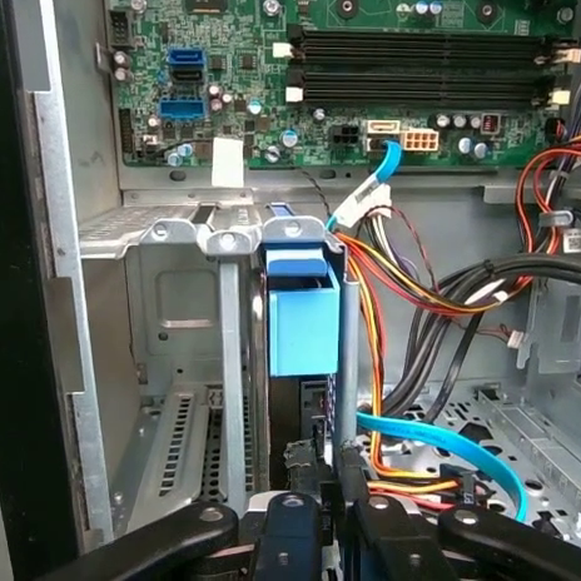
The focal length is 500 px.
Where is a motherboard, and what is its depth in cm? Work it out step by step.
Position in the image: (311, 70)
Opposite edges: (113, 74), (567, 74)
Size in pixels = 567 - 113 = 454 px
True size ≈ 24.3 cm
Depth = focal length · true size / size in pixels = 500 · 24.3 / 454 = 26.8 cm
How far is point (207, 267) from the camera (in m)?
0.298
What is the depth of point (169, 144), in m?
0.262
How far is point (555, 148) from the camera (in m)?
0.259
